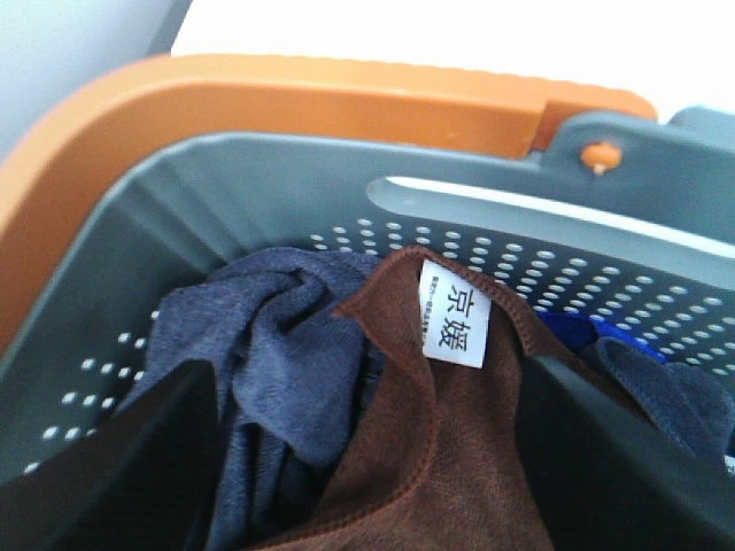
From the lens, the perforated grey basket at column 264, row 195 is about 7.3 in away.
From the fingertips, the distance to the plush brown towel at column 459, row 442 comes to 3.7 in.
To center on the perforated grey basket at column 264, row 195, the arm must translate left.
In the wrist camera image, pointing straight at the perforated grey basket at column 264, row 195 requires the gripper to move up.
